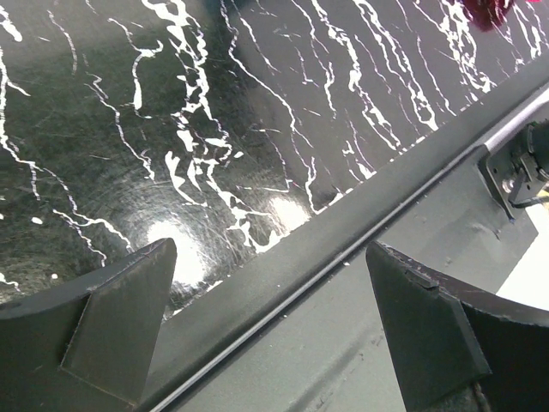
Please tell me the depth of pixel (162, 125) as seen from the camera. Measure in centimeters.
The camera is 20.7 centimeters from pixel (162, 125).
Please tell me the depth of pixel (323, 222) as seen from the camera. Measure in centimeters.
The camera is 24.8 centimeters from pixel (323, 222).
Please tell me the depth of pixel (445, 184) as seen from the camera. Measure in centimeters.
The camera is 31.2 centimeters from pixel (445, 184).
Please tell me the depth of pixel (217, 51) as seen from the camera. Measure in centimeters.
The camera is 23.3 centimeters from pixel (217, 51).
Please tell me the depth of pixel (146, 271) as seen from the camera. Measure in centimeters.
The camera is 11.6 centimeters from pixel (146, 271).
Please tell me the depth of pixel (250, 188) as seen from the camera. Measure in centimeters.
The camera is 22.6 centimeters from pixel (250, 188).
